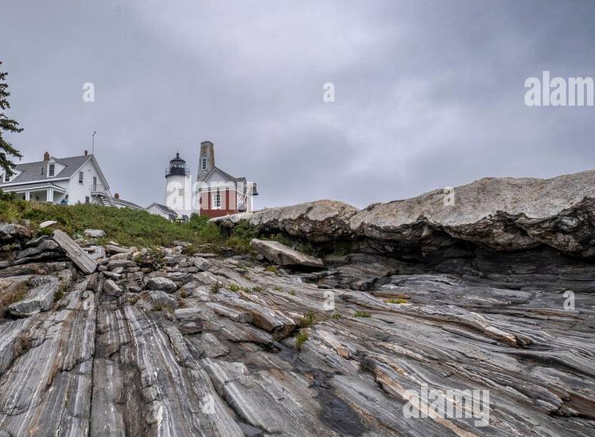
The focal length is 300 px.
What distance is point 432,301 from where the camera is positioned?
40.9ft

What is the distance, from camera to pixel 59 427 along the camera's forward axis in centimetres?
370

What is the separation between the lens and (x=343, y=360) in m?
7.42

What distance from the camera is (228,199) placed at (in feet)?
139

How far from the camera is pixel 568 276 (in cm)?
1277

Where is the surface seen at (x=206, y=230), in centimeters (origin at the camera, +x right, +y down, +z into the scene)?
(-835, 105, 2419)

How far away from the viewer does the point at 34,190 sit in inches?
1248

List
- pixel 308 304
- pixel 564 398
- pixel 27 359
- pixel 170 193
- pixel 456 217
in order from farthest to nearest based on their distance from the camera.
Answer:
pixel 170 193
pixel 456 217
pixel 308 304
pixel 564 398
pixel 27 359

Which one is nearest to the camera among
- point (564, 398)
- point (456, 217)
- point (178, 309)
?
point (564, 398)

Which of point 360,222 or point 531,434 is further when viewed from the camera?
point 360,222

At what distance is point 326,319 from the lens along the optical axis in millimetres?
9736

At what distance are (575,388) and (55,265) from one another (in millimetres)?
15829

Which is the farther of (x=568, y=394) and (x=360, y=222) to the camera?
(x=360, y=222)

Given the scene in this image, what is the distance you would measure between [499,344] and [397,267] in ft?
24.9

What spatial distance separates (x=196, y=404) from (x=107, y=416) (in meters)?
1.60

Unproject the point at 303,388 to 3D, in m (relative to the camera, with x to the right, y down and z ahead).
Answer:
(-0.08, 3.47, 6.15)

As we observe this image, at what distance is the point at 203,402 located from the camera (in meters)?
5.04

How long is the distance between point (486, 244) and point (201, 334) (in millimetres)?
11570

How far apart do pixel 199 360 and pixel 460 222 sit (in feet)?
37.6

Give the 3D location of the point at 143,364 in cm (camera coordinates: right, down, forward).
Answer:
(-360, 338, 590)

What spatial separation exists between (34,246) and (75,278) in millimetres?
2870

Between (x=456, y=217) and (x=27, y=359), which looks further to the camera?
(x=456, y=217)

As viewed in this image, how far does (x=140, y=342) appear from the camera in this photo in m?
6.80
